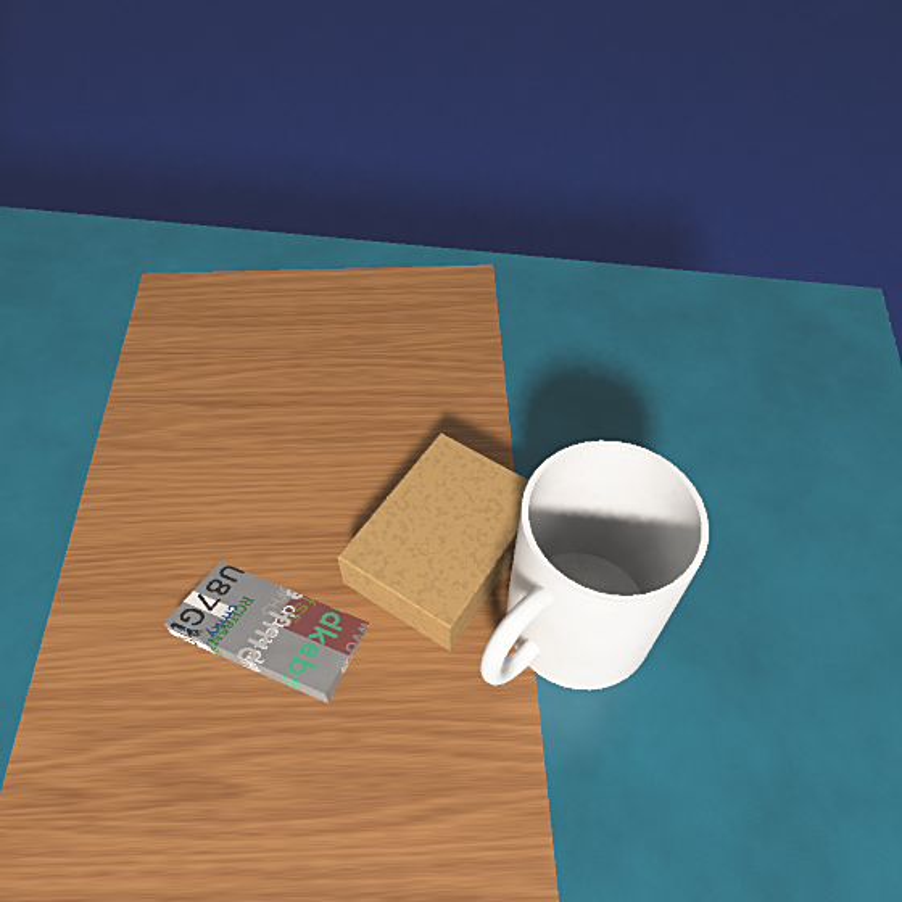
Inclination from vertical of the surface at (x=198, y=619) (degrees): 72
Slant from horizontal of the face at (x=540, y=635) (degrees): 90
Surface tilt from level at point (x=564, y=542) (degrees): 90
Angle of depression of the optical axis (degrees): 55
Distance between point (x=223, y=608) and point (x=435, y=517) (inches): 5
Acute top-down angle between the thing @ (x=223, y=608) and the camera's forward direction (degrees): 67
